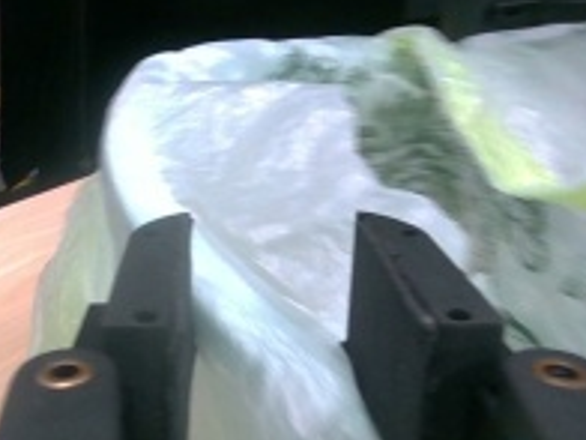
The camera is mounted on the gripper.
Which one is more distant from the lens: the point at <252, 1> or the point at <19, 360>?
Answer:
That would be the point at <252, 1>.
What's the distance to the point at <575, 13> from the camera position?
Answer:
I'd say 0.31m.
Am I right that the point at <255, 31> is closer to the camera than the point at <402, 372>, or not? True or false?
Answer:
False
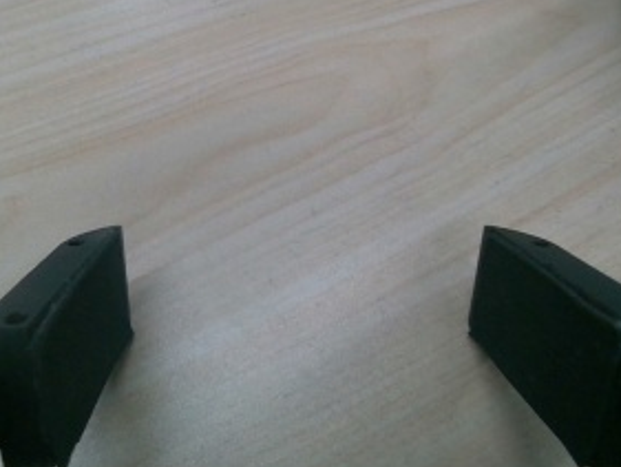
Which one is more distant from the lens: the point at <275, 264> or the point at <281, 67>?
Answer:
That would be the point at <281, 67>.
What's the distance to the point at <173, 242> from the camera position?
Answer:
I'd say 0.11m.
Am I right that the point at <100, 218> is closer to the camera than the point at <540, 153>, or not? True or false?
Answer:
True
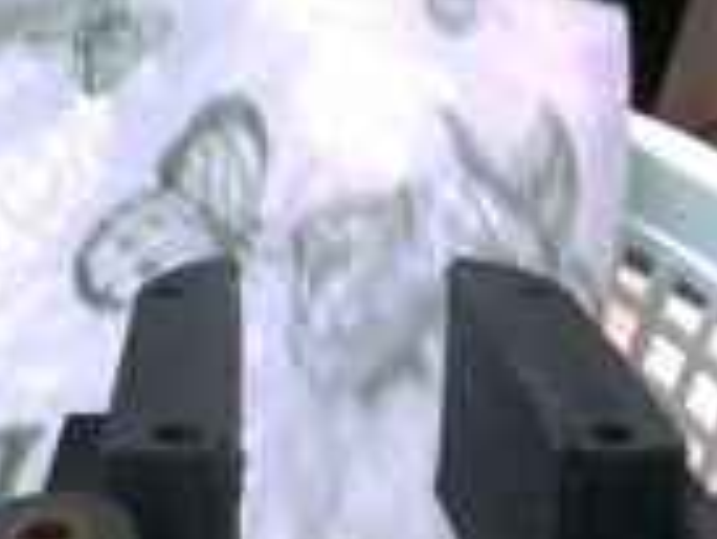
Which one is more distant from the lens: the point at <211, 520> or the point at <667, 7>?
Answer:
That would be the point at <667, 7>.
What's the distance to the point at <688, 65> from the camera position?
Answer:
I'd say 1.91m.
